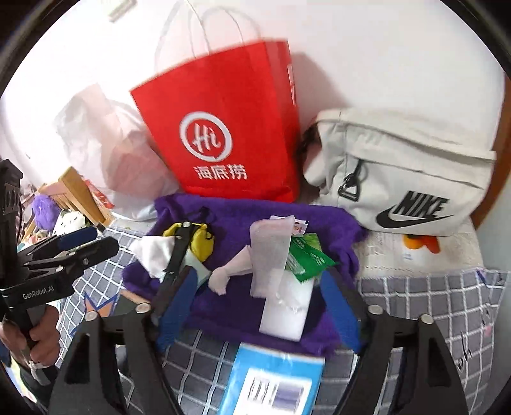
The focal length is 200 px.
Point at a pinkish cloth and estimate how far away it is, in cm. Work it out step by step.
Pixel: (226, 275)
Endpoints: (210, 289), (250, 257)
Span in pixels = √((250 - 210)² + (289 - 257)²) = 51 px
Real span ≈ 7.3 cm
Depth = focal length × real span / span in pixels = 200 × 7.3 / 51 = 28.6 cm
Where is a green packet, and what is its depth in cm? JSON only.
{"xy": [306, 258], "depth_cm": 22.4}
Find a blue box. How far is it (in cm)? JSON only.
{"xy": [272, 380], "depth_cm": 14.0}
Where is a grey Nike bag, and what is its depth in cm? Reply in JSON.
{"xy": [406, 178], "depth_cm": 20.1}
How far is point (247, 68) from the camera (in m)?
0.172
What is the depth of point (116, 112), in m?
0.250
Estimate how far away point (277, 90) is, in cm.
19.3
